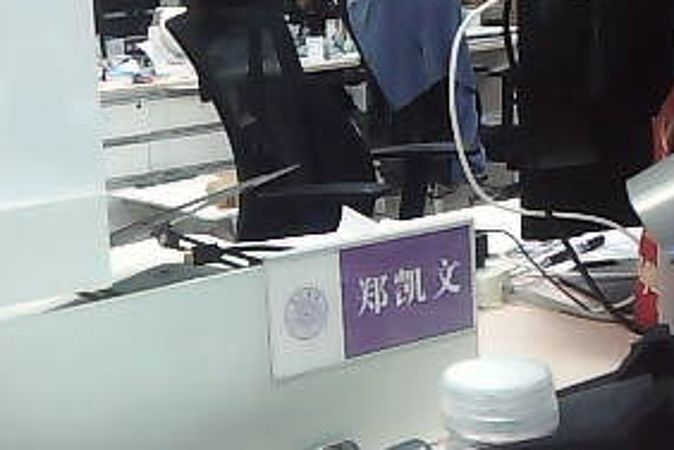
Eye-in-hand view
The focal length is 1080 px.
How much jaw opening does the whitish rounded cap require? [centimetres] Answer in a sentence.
The span of the whitish rounded cap from edge to edge is 4.0 cm.

